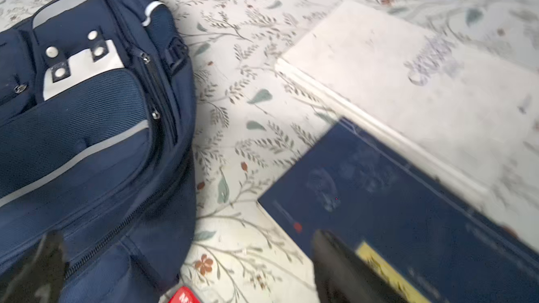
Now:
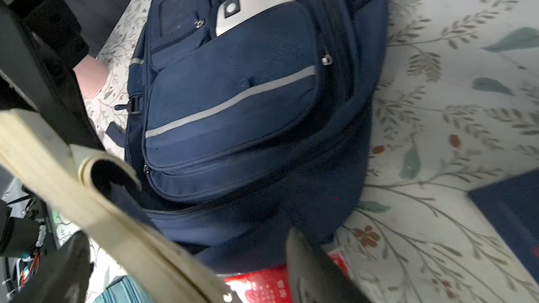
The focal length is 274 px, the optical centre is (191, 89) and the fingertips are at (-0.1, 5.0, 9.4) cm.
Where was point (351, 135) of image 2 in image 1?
[181, 175]
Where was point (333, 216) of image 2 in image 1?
[177, 255]
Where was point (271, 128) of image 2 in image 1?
[113, 184]
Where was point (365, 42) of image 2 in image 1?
[181, 100]
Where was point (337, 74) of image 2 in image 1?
[165, 126]
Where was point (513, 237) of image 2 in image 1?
[283, 222]
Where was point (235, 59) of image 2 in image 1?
[68, 121]
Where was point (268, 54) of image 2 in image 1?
[102, 114]
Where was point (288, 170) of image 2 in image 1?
[133, 221]
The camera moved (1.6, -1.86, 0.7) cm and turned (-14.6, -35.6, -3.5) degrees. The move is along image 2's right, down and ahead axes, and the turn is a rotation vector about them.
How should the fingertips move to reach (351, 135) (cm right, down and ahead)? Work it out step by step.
Match in image 1: (181, 175)
Lens distortion: small, but non-square pixels can throw off triangulation
Depth: about 21.7 cm
Right of the camera: about 12.7 cm
Down from the camera: about 3.4 cm
From the fingertips = (right, down, depth) - fingertips = (12.7, 3.4, 21.7) - (-0.1, 5.0, 9.4) = (12.8, -1.6, 12.3) cm
Between the fingers? no
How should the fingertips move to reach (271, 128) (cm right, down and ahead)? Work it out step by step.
Match in image 1: (113, 184)
Lens distortion: small, but non-square pixels can throw off triangulation
Depth: about 24.8 cm
Right of the camera: about 7.3 cm
Down from the camera: about 3.3 cm
From the fingertips = (right, down, depth) - fingertips = (7.3, 3.3, 24.8) - (-0.1, 5.0, 9.4) = (7.4, -1.7, 15.4) cm
Between the fingers? no
